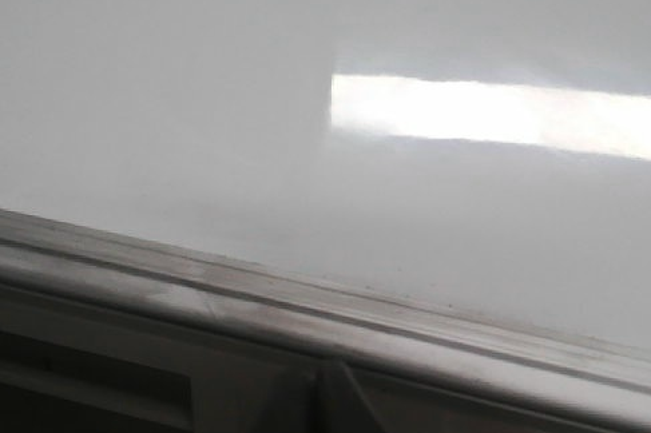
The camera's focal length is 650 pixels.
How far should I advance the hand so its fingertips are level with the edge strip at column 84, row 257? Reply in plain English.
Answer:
Around 0.078 meters forward.
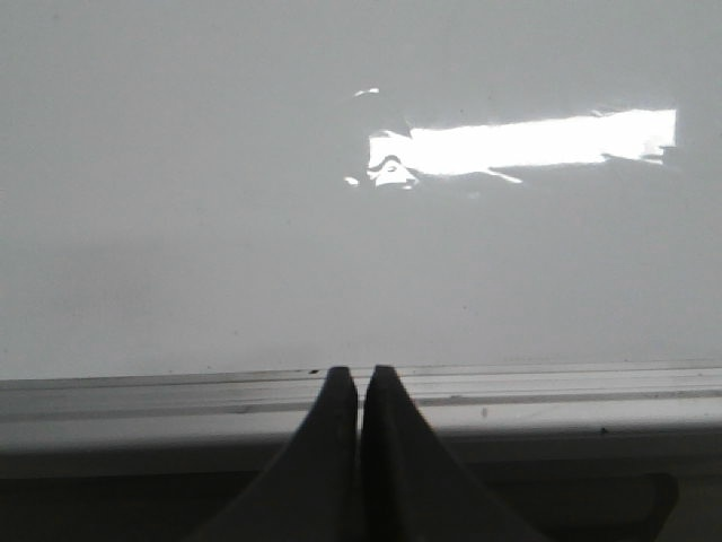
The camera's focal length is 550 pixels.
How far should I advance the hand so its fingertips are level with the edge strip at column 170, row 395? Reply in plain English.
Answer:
Around 0.036 meters forward.
